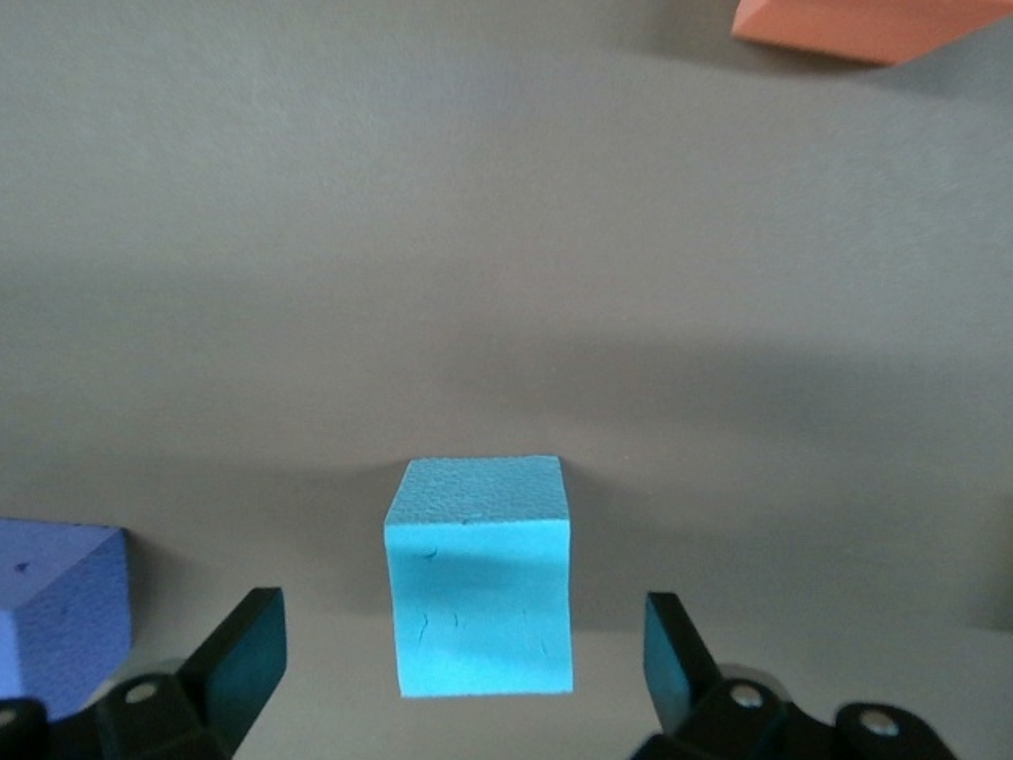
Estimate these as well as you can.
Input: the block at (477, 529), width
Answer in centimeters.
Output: 5.5 cm
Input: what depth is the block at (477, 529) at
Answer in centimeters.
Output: 18.7 cm
